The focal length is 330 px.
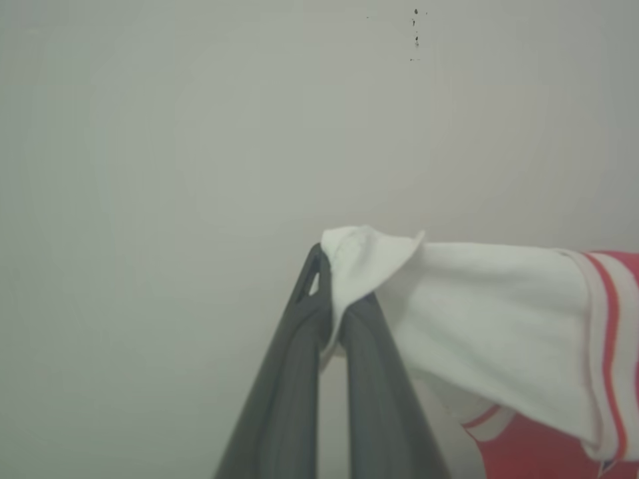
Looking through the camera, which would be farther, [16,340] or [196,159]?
[16,340]

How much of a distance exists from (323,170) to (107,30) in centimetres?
26.0

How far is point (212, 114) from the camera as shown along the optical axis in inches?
13.65

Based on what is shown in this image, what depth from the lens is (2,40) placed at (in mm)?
333

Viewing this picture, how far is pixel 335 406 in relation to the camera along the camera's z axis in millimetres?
464

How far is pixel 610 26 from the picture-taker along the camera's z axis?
0.309m

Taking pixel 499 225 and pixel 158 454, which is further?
pixel 158 454

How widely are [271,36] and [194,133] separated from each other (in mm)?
129

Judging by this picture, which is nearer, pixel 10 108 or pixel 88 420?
pixel 10 108

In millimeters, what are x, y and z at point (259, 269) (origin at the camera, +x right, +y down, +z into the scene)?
(-71, 36, 395)

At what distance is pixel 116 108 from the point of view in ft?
1.138

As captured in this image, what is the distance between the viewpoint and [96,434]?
470 millimetres

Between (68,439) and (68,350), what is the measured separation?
0.153 m

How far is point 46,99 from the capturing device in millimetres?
345

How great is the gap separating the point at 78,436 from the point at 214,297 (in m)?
0.306

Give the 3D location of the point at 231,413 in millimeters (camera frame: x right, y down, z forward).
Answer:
(-119, 237, 453)

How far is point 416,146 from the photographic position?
35.1 cm
